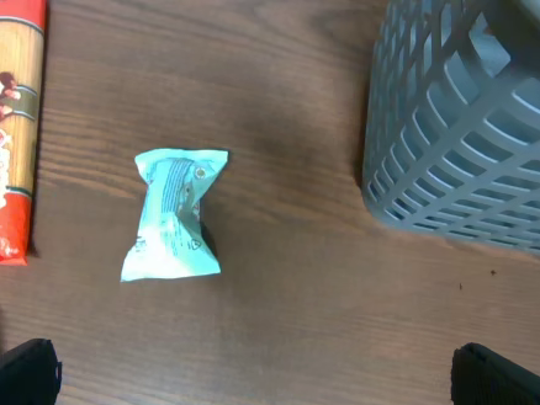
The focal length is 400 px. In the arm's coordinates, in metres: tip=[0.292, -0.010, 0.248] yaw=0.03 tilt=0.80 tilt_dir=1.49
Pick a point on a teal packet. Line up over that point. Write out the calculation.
Teal packet: at (170, 254)
Spot straight below the gripper: (221, 362)
Error right in the picture ≈ -0.045 m
Error up in the picture ≈ 0.082 m
Picture right, in the arm's axes = (cos(yaw), sin(yaw)) = (cos(0.03), sin(0.03)) = (1.000, 0.030)
Picture up, in the arm's axes = (-sin(yaw), cos(yaw)) = (-0.030, 1.000)
Move = error right · picture right + error up · picture up = -0.045 · (1.000, 0.030) + 0.082 · (-0.030, 1.000) = (-0.047, 0.081) m
Goal = tip + move = (0.292, -0.010) + (-0.047, 0.081) = (0.245, 0.071) m
Distance to move = √((-0.047)² + 0.081²) = 0.094 m
Already lined up (within 0.02 m)? 0.094 ≥ 0.02, so no
